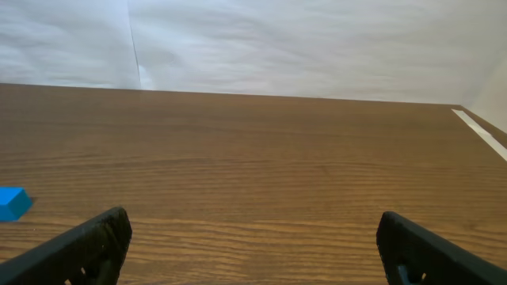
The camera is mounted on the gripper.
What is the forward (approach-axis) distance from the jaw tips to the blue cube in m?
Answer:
Around 0.143 meters
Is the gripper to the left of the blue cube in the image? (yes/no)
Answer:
No
